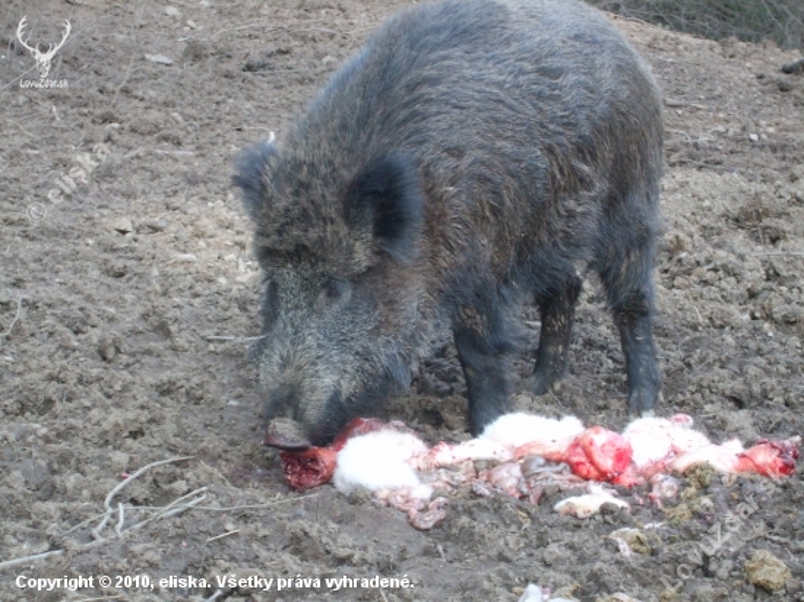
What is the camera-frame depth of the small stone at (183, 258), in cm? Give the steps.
Edge pixels: (170, 258), (198, 259)
True size across the view ≈ 15.7 cm
Size in the image = √((198 - 170)² + (259 - 258)²) = 28 px
Focal length ≈ 1100 px
Depth = focal length · true size / size in the image = 1100 · 15.7 / 28 = 616.8 cm
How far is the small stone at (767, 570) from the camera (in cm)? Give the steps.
Edge pixels: (748, 559), (785, 586)
True size across the view ≈ 13.2 cm
Size in the image = √((785 - 748)² + (586 - 559)²) = 46 px
Depth = focal length · true size / size in the image = 1100 · 13.2 / 46 = 315.7 cm
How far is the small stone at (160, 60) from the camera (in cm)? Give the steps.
Edge pixels: (143, 55), (173, 62)
True size across the view ≈ 25.3 cm
Size in the image = √((173 - 143)² + (62 - 55)²) = 31 px
Depth = focal length · true size / size in the image = 1100 · 25.3 / 31 = 897.7 cm
